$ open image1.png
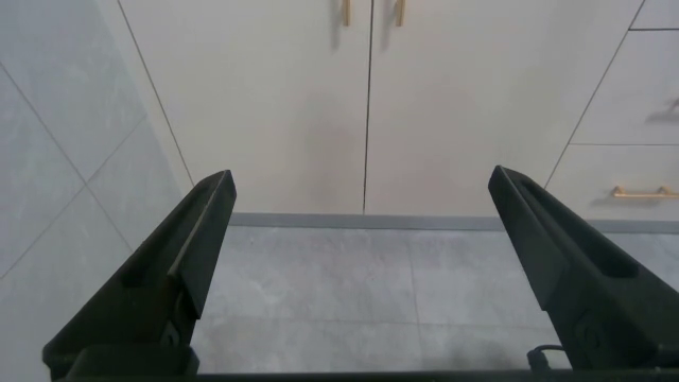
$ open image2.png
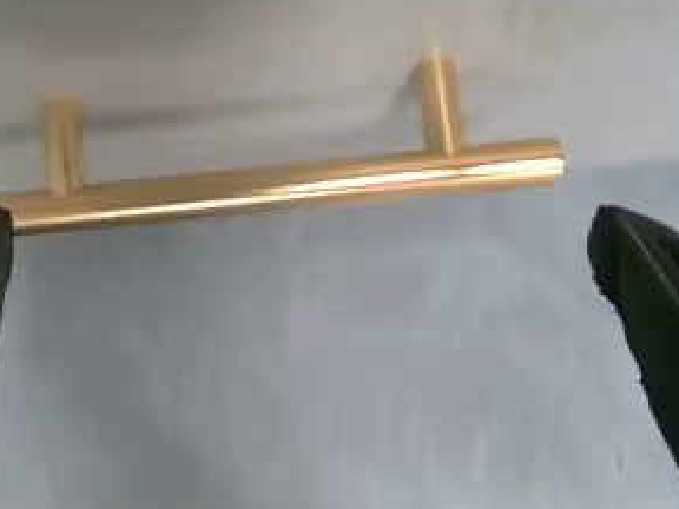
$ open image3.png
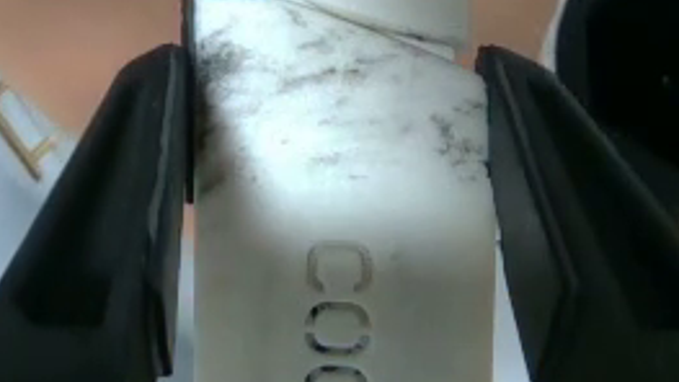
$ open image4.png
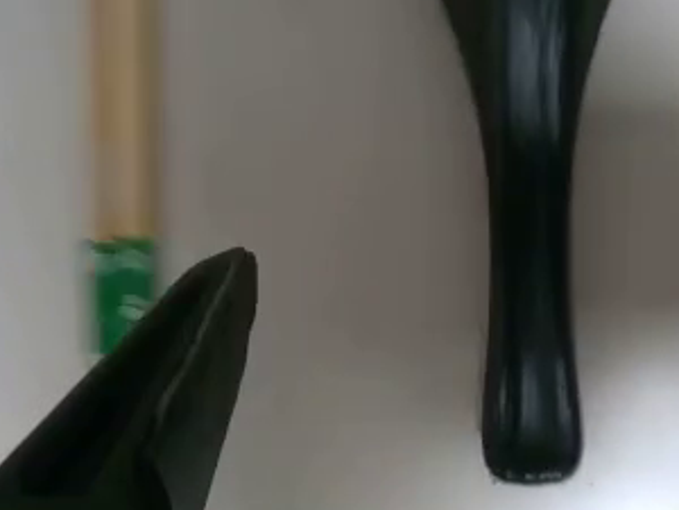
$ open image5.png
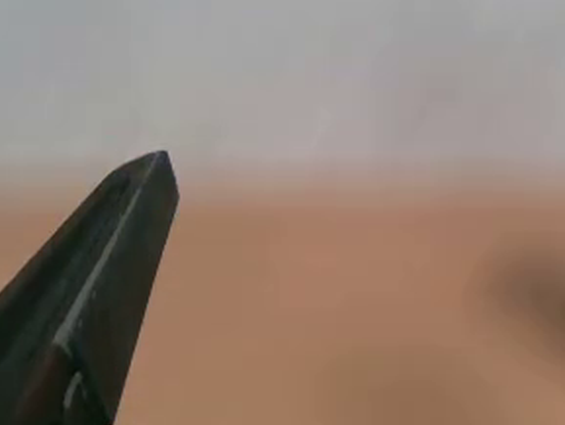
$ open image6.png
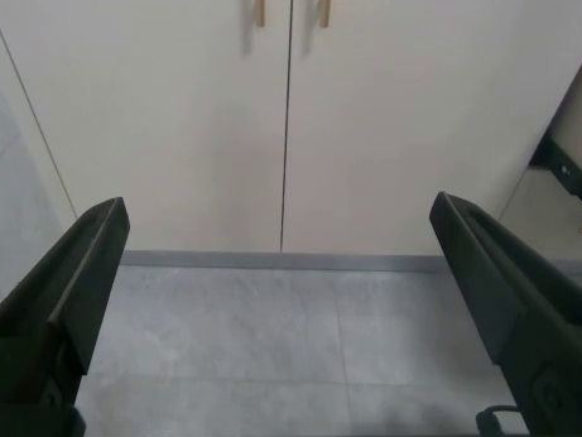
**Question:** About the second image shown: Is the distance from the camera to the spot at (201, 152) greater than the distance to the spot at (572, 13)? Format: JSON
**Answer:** {"answer": true}

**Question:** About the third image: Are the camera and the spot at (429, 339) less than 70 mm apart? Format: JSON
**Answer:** {"answer": false}

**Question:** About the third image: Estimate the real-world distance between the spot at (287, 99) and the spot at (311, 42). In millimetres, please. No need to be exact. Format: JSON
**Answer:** {"answer_mm": 9}

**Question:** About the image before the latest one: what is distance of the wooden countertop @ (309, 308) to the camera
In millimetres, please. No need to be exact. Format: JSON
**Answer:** {"answer_mm": 635}

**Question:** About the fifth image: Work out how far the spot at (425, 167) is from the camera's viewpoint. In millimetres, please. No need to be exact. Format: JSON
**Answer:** {"answer_mm": 1011}

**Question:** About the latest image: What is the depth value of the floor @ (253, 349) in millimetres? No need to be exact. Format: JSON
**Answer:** {"answer_mm": 848}

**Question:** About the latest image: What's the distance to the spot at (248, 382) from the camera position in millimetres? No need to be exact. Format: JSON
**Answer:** {"answer_mm": 797}

